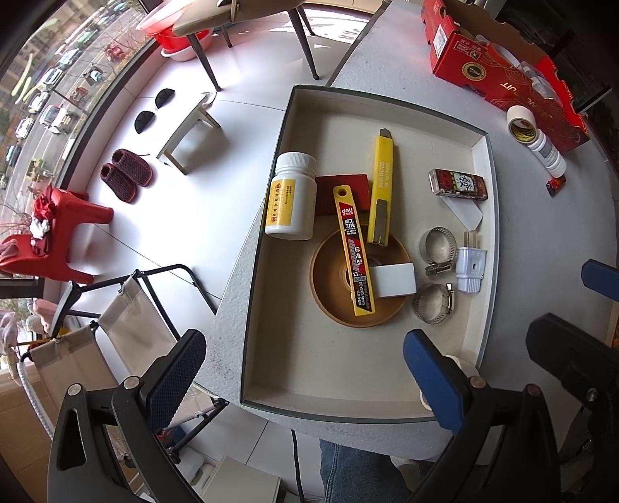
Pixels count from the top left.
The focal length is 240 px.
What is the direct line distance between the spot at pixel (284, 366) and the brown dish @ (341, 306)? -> My estimate is 3.0 in.
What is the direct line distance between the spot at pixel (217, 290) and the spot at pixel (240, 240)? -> My estimate is 7.4 in.
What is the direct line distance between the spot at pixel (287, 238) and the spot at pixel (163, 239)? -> My estimate is 31.7 in.
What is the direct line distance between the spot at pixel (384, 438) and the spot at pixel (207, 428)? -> My estimate is 35.0 in.
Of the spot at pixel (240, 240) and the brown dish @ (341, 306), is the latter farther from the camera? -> no
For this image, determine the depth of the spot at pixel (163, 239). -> About 31.3 in from the camera.
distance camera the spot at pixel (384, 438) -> 7.6 in, roughly.
